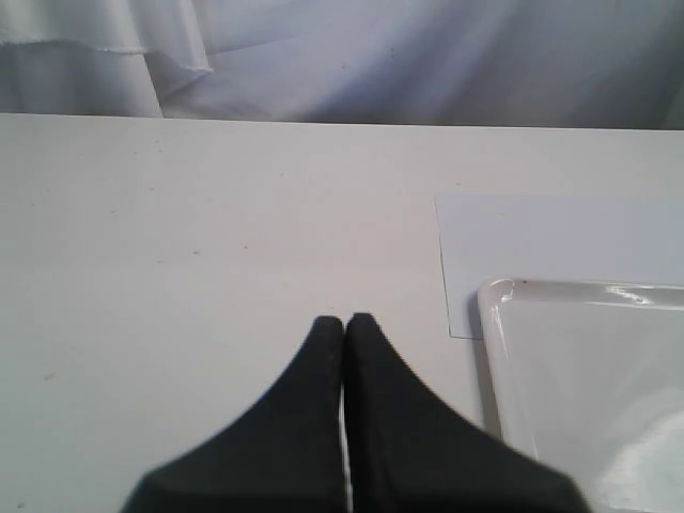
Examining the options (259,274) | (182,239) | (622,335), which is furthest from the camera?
(182,239)

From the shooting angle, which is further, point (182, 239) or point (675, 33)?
point (675, 33)

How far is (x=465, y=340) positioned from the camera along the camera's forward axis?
372 millimetres

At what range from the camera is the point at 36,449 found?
30.7cm

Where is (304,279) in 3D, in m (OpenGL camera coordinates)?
(-0.030, -0.038, -0.430)

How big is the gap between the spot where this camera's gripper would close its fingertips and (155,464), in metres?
0.230

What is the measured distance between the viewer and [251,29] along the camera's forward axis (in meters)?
0.829

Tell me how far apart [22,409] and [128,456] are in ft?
0.275

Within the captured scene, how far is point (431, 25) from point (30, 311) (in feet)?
2.162

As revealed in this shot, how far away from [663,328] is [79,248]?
1.550ft

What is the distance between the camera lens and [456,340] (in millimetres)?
372

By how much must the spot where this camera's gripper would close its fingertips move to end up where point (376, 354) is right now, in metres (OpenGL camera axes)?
(0.005, 0.010, 0.024)

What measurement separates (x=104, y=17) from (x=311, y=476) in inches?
33.65

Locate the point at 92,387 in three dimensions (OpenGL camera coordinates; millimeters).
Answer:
(-160, -100, -343)

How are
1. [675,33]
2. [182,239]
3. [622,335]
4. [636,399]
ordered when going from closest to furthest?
[636,399], [622,335], [182,239], [675,33]

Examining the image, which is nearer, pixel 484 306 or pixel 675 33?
pixel 484 306

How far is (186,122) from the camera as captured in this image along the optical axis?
71.6 centimetres

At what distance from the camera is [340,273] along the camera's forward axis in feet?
1.430

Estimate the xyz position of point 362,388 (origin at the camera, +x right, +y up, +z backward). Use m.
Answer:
(0.004, -0.025, -0.085)

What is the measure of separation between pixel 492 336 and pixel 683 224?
258 mm

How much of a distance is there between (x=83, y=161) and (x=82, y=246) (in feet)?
0.605

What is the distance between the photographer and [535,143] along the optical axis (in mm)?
645

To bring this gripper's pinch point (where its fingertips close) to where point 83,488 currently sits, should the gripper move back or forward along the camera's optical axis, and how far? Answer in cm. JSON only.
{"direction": "forward", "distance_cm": 16.8}

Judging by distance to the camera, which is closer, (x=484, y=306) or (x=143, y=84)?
(x=484, y=306)

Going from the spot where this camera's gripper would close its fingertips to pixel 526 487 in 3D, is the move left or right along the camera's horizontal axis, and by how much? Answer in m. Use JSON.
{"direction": "right", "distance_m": 0.017}

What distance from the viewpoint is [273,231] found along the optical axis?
0.487 m

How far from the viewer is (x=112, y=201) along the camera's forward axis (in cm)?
53.9
